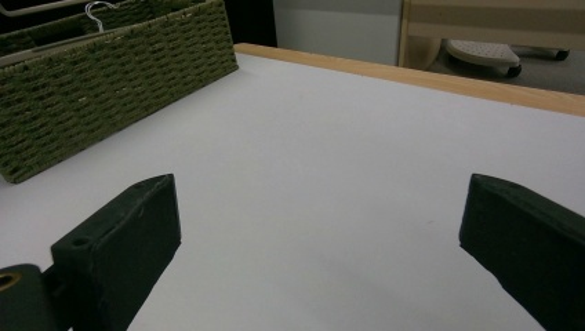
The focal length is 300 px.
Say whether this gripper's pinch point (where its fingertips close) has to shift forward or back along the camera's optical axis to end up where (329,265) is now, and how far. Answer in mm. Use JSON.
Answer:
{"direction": "forward", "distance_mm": 112}

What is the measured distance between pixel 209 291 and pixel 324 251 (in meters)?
0.092

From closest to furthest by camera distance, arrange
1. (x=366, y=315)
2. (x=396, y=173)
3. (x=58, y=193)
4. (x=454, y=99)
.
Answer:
1. (x=366, y=315)
2. (x=396, y=173)
3. (x=58, y=193)
4. (x=454, y=99)

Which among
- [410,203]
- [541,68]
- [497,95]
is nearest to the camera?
[410,203]

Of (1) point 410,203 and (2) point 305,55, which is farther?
(2) point 305,55

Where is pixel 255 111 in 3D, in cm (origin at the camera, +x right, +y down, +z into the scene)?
(-5.1, -7.7, 42.4)

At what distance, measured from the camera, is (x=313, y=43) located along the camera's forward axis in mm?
1623

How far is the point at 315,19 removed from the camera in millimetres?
1541

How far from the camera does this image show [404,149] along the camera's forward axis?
0.316 meters

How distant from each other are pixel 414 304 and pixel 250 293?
0.367ft

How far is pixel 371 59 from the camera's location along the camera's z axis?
1.536 meters

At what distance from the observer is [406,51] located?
1459 millimetres

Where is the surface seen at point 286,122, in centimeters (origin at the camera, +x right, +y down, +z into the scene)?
(-0.7, -5.6, 39.2)

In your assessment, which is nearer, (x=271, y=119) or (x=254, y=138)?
(x=254, y=138)

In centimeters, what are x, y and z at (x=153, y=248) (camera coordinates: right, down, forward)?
(-3.6, 2.2, 7.8)

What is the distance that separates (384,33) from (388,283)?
146.7 centimetres

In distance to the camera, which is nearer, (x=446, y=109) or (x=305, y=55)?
(x=446, y=109)

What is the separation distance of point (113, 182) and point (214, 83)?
0.253 m

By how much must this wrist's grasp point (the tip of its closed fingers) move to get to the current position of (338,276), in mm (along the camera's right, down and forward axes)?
(25, 74, 104)

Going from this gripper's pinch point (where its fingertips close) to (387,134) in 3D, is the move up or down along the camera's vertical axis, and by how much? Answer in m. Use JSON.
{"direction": "up", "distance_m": 0.042}

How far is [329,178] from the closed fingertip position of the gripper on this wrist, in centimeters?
18.8

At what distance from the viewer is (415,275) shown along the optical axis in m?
0.209

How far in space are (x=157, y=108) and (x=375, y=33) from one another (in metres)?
1.286

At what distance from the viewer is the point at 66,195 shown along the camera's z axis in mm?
334

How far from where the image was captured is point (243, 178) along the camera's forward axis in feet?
1.036

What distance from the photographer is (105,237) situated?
0.061 m

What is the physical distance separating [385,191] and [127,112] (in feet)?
1.223
